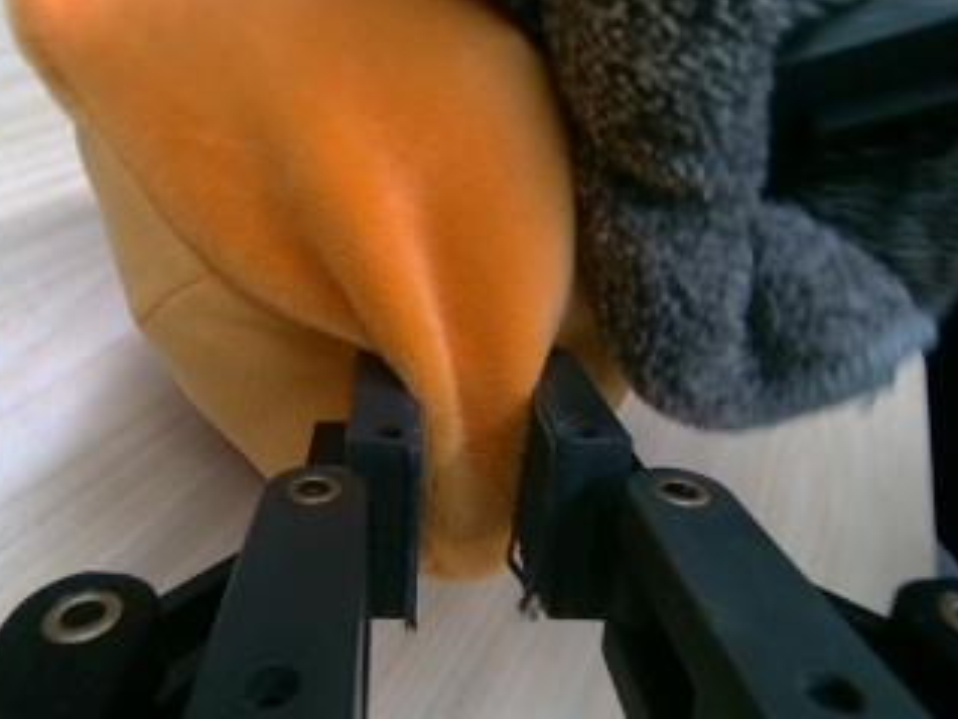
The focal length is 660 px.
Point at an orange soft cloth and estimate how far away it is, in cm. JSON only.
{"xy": [324, 134], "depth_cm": 9.8}
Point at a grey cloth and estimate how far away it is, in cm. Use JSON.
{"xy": [769, 300], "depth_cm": 9.5}
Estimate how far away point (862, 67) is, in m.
0.081
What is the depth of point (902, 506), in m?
0.269
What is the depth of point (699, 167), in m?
0.082
